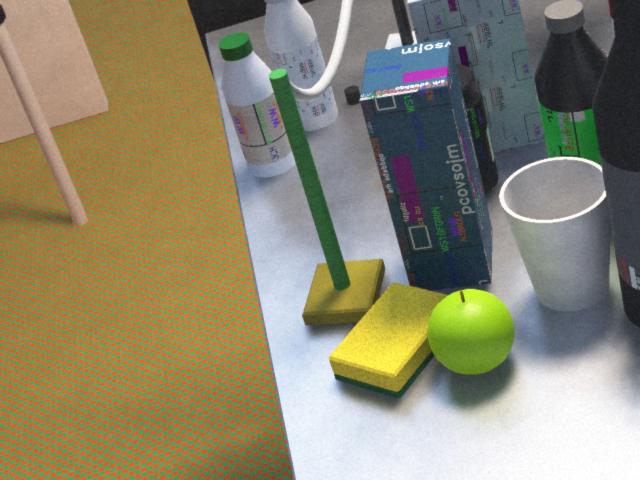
How much more distant than the cup seen at [563, 244] is the spot at pixel [456, 48]? -> approximately 18.8cm
How far is the cup seen at [563, 244] from the box seen at [428, 164]? -> approximately 12.1cm
Guess how far the cap seen at [352, 95] is from the lens. -> approximately 141.8cm
Estimate how far from the lens the box seen at [428, 164] is. -> approximately 107.7cm
Estimate the camera's range to the sponge seen at [388, 342]. -> approximately 107.7cm
depth from camera for the spot at pixel [592, 347] -> approximately 105.2cm
How far from the camera would you say the spot at pixel [17, 121] is? -> approximately 296.6cm
